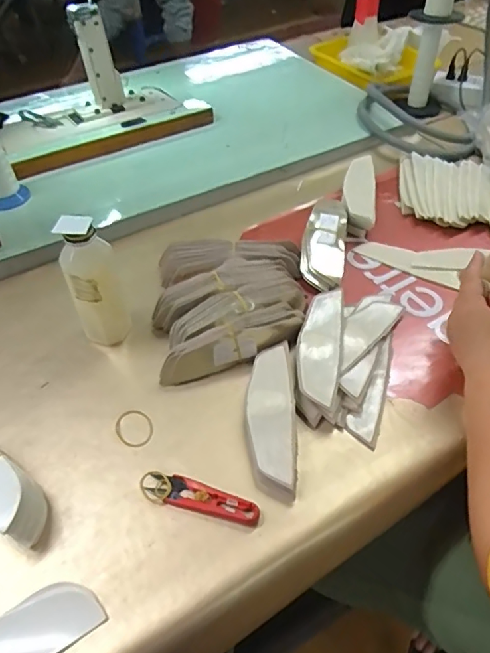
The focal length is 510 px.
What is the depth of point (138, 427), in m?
0.565
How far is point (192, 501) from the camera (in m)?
0.503
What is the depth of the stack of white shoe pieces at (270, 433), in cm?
56.2
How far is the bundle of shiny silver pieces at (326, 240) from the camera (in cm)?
71.9
